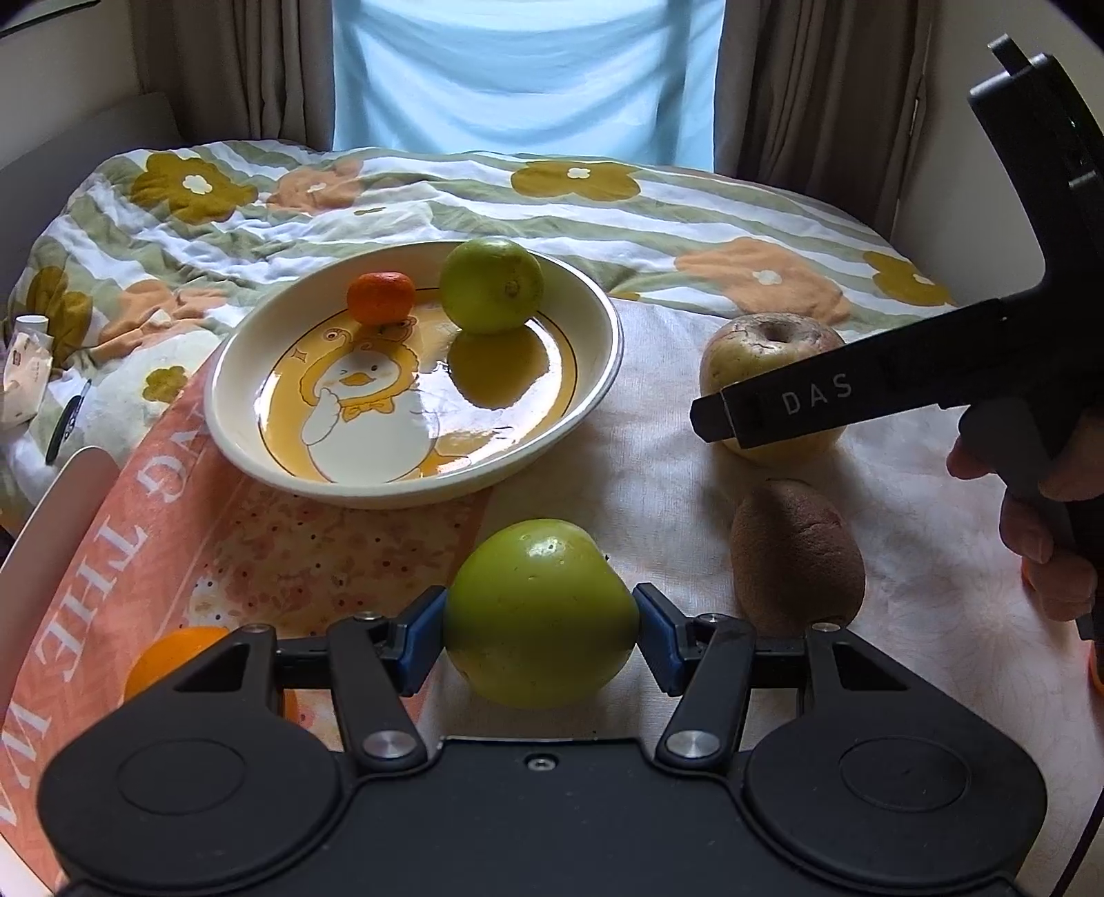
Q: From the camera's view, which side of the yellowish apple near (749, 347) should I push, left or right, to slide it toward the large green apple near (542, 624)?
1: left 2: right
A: 2
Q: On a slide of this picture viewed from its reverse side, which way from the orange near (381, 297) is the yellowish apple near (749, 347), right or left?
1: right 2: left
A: 2
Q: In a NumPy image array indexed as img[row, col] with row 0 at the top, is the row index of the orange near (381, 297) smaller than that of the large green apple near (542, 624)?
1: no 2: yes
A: 2
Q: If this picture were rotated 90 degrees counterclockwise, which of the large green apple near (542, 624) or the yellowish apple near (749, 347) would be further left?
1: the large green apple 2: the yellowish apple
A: 2
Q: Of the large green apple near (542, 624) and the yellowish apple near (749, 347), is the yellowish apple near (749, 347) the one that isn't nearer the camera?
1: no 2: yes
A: 2
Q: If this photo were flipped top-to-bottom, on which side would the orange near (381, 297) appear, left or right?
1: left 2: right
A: 1
